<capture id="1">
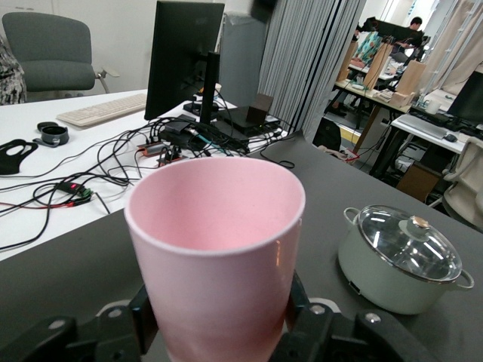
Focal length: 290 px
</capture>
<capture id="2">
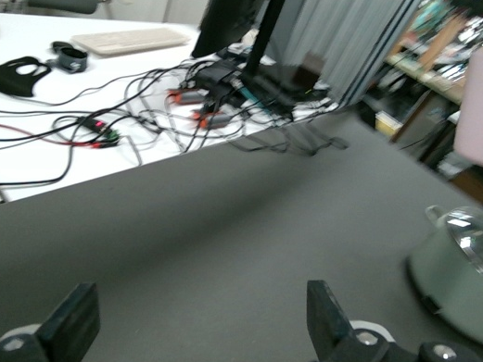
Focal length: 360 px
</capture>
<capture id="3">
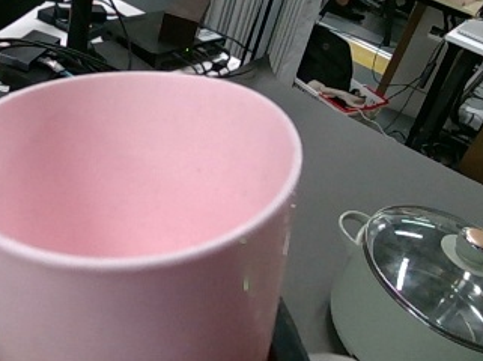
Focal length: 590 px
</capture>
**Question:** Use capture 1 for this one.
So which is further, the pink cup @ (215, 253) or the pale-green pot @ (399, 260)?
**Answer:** The pale-green pot.

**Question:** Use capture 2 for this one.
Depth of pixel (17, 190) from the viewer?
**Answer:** 54.6 cm.

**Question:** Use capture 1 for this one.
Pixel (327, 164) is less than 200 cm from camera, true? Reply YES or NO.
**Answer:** YES.

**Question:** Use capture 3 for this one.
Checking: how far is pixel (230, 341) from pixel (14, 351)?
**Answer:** 3.8 cm.

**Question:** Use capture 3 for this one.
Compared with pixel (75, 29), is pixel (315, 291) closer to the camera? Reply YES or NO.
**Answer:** YES.

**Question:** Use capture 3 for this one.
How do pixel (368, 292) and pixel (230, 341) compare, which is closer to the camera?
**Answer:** Pixel (230, 341).

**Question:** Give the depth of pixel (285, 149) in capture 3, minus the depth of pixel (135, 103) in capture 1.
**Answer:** -114.8 cm.

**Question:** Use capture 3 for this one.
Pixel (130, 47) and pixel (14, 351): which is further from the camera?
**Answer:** Pixel (130, 47).

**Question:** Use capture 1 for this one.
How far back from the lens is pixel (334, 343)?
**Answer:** 10.1 cm.

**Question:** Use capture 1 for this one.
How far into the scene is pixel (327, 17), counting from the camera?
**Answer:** 110.3 cm.

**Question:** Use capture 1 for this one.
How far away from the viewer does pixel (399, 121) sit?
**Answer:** 209.1 cm.

